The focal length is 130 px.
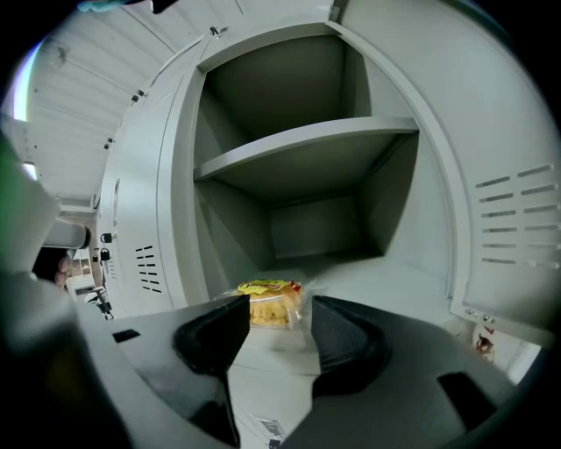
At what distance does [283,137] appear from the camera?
13.3cm

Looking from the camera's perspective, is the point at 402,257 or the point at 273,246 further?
the point at 273,246

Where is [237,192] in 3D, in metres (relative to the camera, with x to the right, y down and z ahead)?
(-0.097, -0.078, 0.288)

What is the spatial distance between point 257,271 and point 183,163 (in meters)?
0.281

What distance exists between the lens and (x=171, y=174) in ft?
0.361

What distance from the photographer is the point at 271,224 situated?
1.629 feet

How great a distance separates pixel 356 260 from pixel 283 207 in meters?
0.302

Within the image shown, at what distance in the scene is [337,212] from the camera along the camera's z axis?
443 mm

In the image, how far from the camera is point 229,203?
0.250m

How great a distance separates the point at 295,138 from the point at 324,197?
345mm

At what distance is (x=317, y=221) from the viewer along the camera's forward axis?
18.08 inches

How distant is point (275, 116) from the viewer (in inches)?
12.71

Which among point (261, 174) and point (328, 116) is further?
point (328, 116)

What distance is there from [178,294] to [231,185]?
210mm

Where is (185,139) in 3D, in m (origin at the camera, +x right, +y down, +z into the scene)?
(-0.115, -0.106, 0.123)

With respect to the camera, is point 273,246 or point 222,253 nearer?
point 222,253

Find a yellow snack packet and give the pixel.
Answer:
[270, 302]

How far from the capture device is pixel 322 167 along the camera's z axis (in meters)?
0.228

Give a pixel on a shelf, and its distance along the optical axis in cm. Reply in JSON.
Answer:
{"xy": [307, 141], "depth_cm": 13.1}
